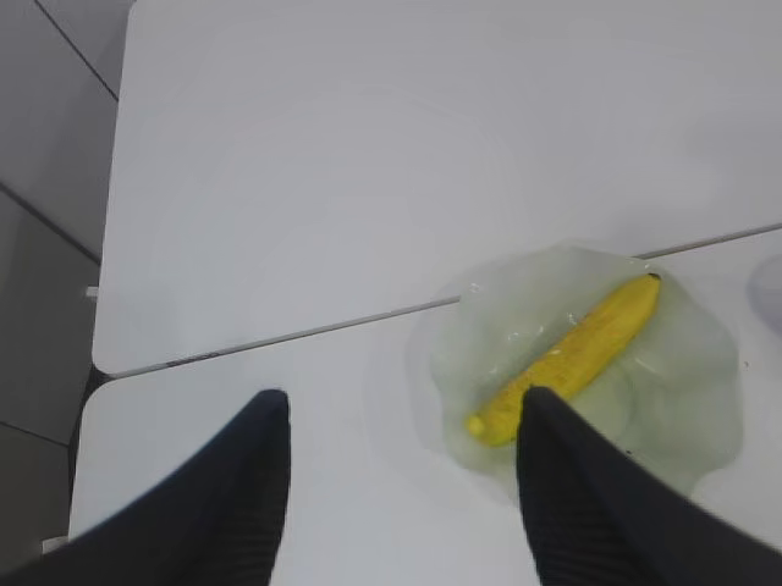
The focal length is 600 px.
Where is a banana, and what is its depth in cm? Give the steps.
Location: (588, 348)
Edge pixels: (480, 443), (660, 285)
Apparent size = sqrt((660 - 480)**2 + (443 - 285)**2) = 240 px
Actual size ~ 18.3 cm
Distance = focal length * actual size / apparent size = 600 * 18.3 / 240 = 45.8 cm
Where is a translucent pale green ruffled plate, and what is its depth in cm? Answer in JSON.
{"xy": [666, 403], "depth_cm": 46.5}
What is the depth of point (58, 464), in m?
1.299
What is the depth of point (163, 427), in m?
0.550
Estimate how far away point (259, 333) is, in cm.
57.7
